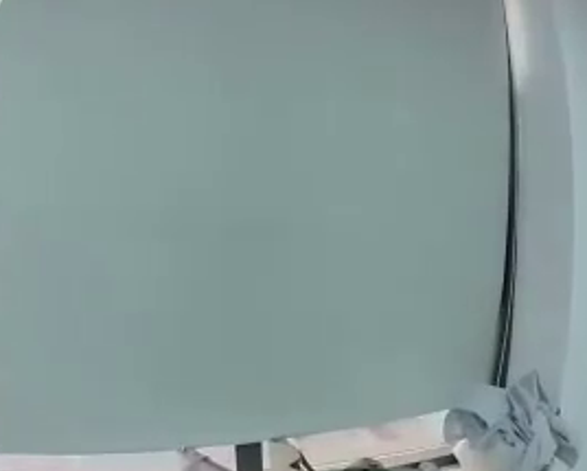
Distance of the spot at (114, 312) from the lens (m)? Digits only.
0.74
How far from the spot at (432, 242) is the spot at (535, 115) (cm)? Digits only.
65
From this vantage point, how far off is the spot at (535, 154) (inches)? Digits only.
39
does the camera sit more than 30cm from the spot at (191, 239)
yes
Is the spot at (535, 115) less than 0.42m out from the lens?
no
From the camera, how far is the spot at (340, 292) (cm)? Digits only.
88
